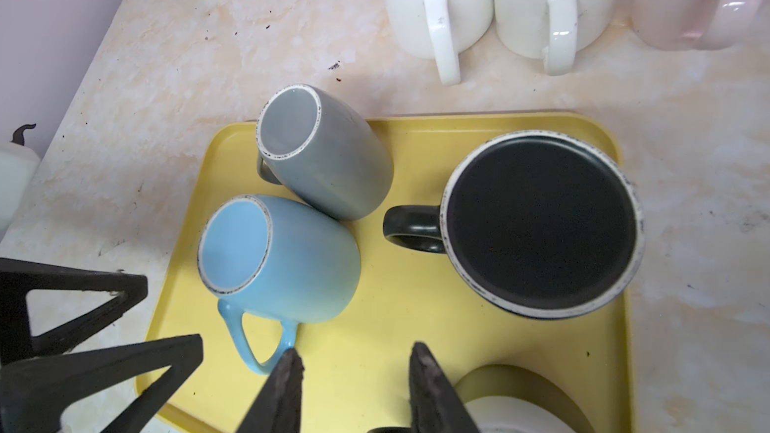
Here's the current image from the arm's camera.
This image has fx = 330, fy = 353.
For alignment with the yellow tray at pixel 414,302, the direction of travel is right.
In the left-right direction, the blue mug at pixel 279,256 is displaced from the claw by 4.7 cm to the left.
Ignoring sideways offset, the grey mug at pixel 322,153 is ahead of the fingertips along the approach axis by 13.6 cm.
The separation between the fingertips and the matte black end mug at pixel 536,223 measures 10.3 cm.
